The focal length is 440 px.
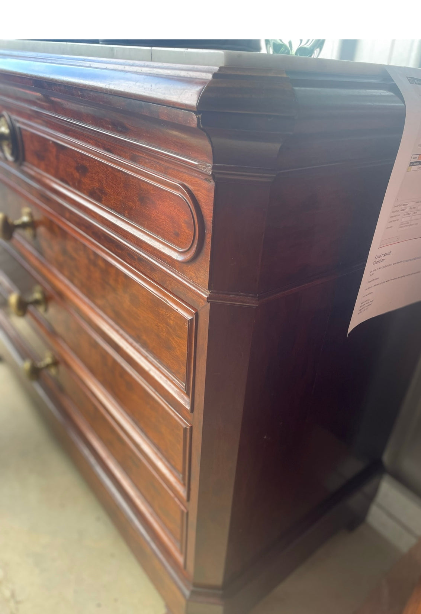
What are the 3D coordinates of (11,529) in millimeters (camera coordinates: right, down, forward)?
(-383, 429, 840)

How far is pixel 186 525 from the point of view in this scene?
0.58m

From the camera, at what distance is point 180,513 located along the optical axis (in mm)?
583

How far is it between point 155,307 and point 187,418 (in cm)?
13

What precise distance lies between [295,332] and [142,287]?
0.58 feet

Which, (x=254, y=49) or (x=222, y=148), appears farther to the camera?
(x=254, y=49)

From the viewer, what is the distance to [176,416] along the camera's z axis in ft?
1.67

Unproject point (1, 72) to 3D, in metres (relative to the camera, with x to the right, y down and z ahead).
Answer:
(-0.26, -0.29, 0.54)

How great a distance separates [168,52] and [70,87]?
0.12 metres

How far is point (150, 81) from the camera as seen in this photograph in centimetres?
33

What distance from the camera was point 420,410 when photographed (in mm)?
754

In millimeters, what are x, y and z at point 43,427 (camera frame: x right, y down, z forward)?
(-413, 297, 1076)

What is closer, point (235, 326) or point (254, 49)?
point (235, 326)

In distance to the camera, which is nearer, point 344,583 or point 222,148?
point 222,148

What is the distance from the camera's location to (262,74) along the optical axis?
0.95 ft

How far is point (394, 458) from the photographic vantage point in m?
0.82

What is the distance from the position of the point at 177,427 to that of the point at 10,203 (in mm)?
571

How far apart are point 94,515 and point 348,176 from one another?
80 centimetres

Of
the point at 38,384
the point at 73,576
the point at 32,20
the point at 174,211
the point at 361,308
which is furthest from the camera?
the point at 38,384

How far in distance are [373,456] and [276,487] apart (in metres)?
0.29

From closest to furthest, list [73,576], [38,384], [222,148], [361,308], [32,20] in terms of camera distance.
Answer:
[222,148] < [361,308] < [32,20] < [73,576] < [38,384]

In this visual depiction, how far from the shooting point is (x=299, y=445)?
581mm

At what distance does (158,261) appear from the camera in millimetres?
441
